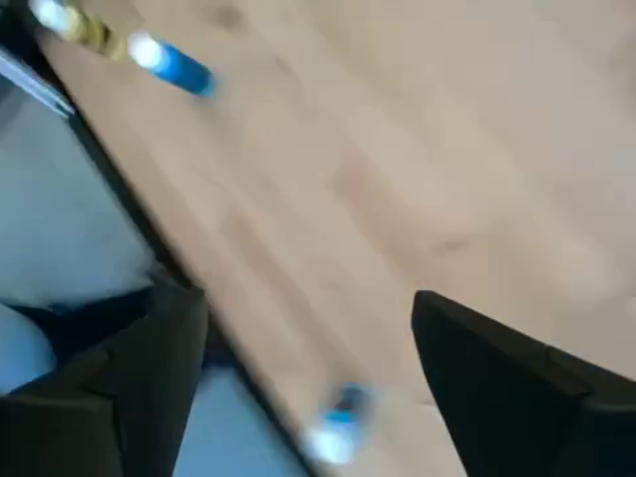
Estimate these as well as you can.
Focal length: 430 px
> How wide must the gripper open to fit around the blue bottle at x=153, y=53? Measure in cm. Answer in JSON.
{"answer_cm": 3.2}
